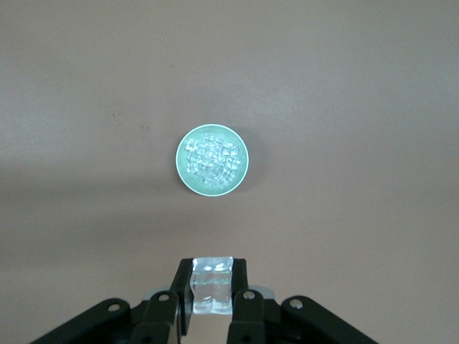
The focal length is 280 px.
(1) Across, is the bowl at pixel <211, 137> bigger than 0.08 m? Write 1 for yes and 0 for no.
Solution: 1
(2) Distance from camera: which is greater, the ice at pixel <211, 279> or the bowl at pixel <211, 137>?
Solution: the bowl
